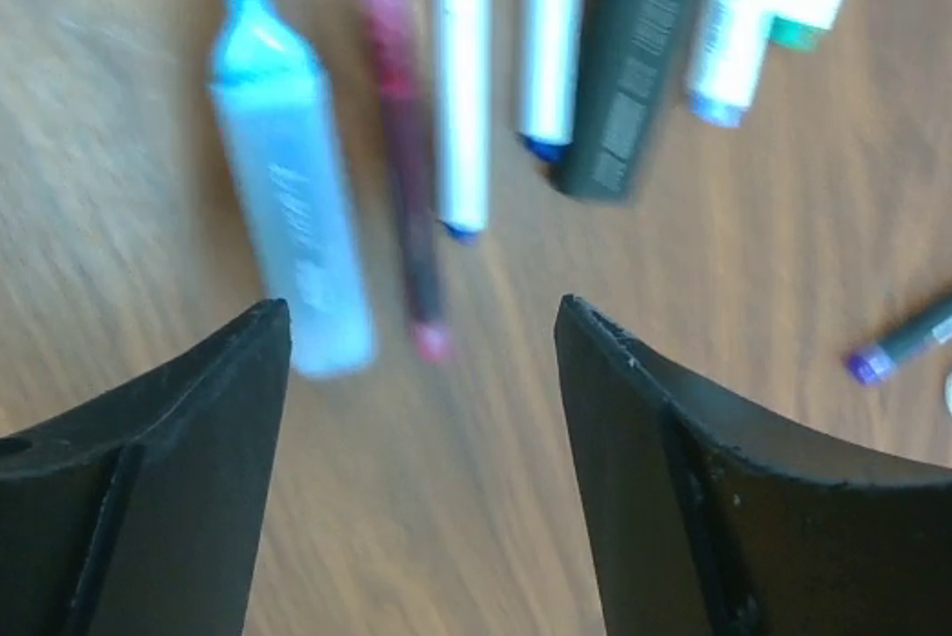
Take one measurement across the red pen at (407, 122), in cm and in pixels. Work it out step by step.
Physical span ≈ 1.1 cm
Edges: (382, 127), (425, 120)
Span in pixels = √((425 − 382)² + (127 − 120)²) = 44 px
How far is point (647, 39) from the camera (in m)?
0.17
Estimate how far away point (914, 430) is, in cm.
27.5
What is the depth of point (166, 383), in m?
0.10
